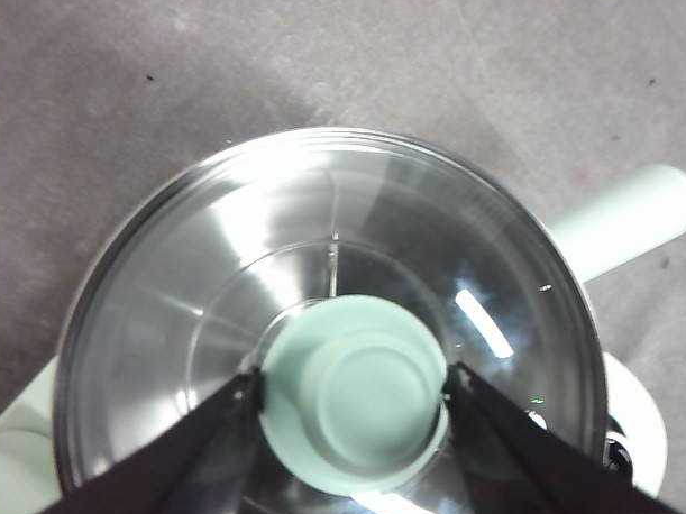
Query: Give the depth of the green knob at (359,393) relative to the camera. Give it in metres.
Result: 0.106 metres
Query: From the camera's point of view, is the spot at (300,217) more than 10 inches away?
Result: No
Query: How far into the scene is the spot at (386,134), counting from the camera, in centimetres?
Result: 15.8 centimetres
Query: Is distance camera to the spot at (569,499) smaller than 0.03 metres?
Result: No
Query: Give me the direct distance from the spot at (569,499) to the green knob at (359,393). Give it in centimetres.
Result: 4.7 centimetres
